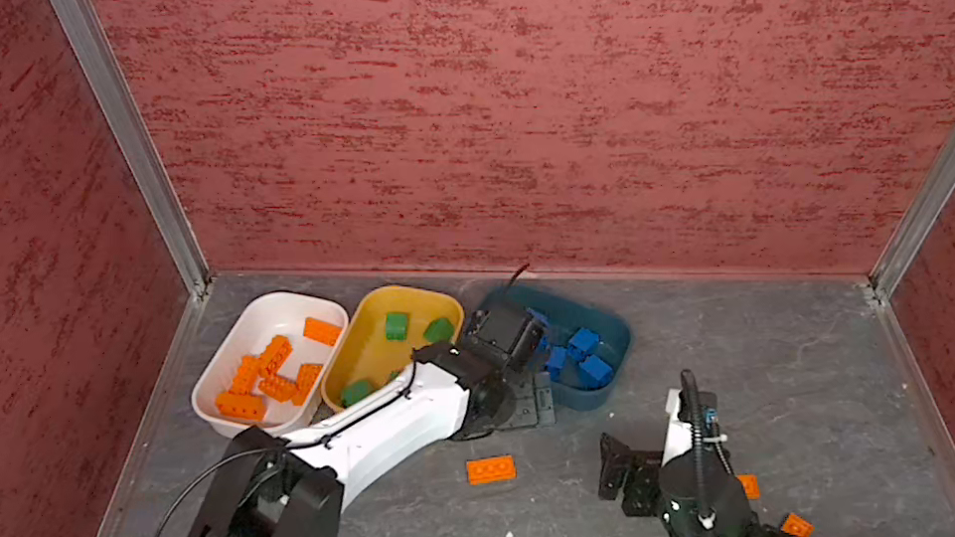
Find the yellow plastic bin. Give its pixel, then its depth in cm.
(381, 329), 116.2 cm
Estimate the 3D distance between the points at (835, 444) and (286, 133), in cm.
91.6
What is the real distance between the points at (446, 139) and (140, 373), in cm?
59.0
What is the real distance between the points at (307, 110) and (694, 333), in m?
0.682
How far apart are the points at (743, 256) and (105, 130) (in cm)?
100.8
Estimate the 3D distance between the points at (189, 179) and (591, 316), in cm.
66.2
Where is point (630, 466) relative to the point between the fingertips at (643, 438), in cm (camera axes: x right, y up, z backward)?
-3.0, -1.9, 8.7
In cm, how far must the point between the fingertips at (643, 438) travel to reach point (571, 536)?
19.2
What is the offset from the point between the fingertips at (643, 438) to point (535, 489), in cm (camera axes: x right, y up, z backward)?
-12.1, -9.0, -15.0
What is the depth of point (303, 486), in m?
0.499
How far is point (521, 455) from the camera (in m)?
1.023
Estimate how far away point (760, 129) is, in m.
1.039
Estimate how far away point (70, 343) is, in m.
0.919
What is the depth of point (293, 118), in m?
1.037
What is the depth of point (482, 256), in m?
1.244
